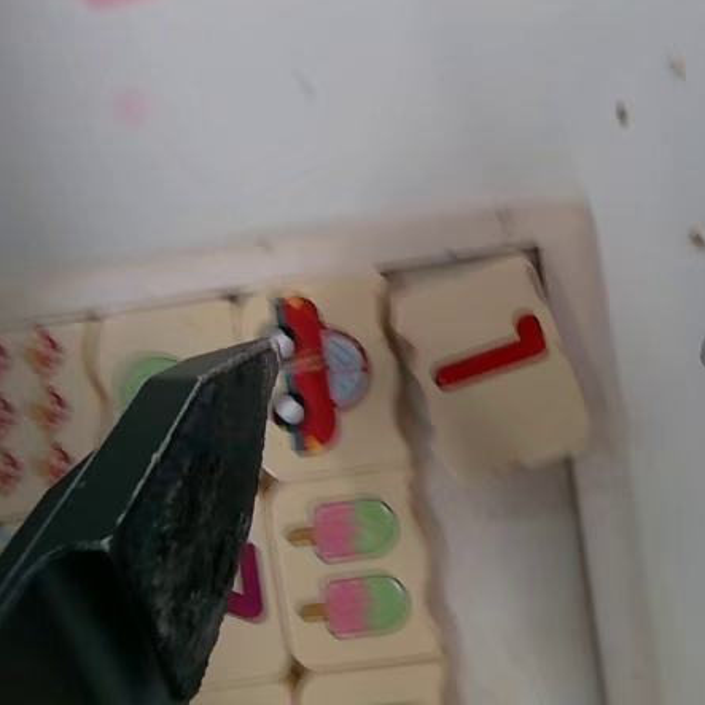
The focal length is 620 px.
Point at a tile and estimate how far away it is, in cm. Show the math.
Pixel: (486, 354)
Edges: (458, 273), (522, 466)
Span in the image = sqrt((522 - 458)^2 + (466 - 273)^2) = 203 px
Real span ≈ 3.7 cm
Depth = focal length * real span / span in the image = 620 * 3.7 / 203 = 11.3 cm
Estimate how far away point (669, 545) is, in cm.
11.4
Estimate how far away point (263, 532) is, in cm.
11.5
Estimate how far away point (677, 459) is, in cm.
11.3
